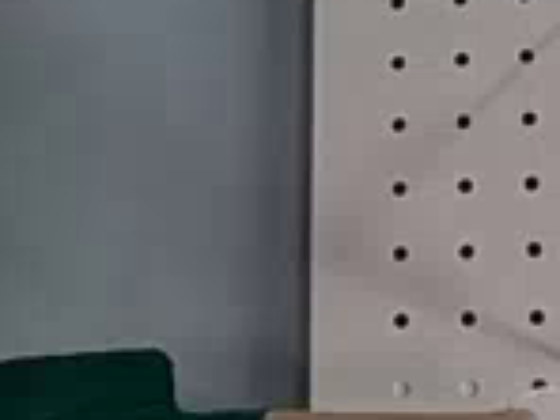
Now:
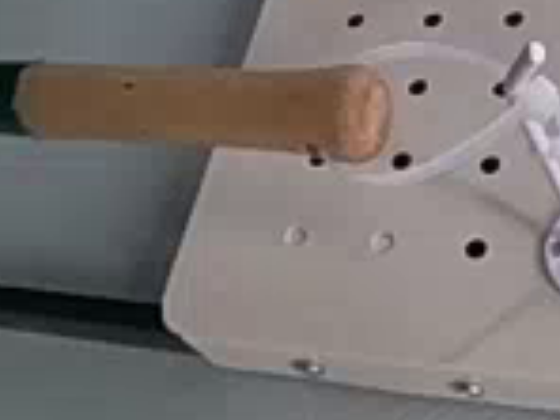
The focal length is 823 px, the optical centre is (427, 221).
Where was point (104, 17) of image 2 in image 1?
[130, 153]
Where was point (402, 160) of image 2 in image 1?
[469, 319]
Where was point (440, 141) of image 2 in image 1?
[494, 300]
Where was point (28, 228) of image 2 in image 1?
hidden
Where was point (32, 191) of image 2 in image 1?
[127, 336]
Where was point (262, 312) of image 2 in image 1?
out of view
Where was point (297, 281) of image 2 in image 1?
out of view
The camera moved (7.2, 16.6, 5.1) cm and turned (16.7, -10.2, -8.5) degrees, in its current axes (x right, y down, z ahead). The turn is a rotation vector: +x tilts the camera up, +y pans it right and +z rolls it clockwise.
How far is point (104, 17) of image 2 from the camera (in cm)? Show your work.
Match in image 1: (130, 153)
Lens distortion: small
Without the rotation = (130, 153) rotated by (-16.7, 10.2, 8.5) degrees = (280, 361)
Parallax in y = 361 - 17 = 344 px
Pixels from centre = 361 - 221 = 140 px
Depth = (focal length * move down - pixels from centre * move ahead) / parallax = (823 * 16.6 - 140 * 5.1) / 344 = (13661.8 - 714) / 344 = 12947.8 / 344 = 37.6 cm
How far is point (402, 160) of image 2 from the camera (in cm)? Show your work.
Match in image 1: (469, 319)
Lens distortion: small
Without the rotation = (469, 319) rotated by (-16.7, 10.2, 8.5) degrees = (593, 602)
Parallax in y = 602 - 160 = 442 px
Pixels from centre = 602 - 221 = 381 px
Depth = (focal length * move down - pixels from centre * move ahead) / parallax = (823 * 16.6 - 381 * 5.1) / 442 = (13661.8 - 1943.1) / 442 = 11718.7 / 442 = 26.5 cm
